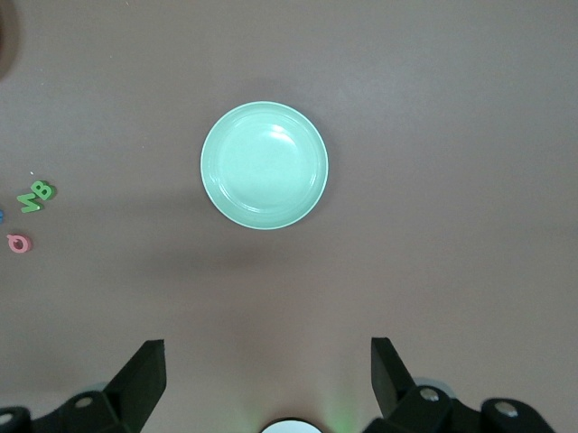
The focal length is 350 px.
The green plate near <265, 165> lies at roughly 56.2 cm from the camera.
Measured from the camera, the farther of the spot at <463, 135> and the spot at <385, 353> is the spot at <463, 135>.
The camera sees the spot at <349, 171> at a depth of 56.5 cm.
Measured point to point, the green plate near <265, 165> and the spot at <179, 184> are 14.7 cm apart.
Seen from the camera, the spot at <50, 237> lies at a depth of 59.8 cm.
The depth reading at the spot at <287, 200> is 57.2 cm.
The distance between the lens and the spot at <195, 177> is 57.1 cm.
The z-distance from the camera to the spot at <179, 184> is 57.4 cm.
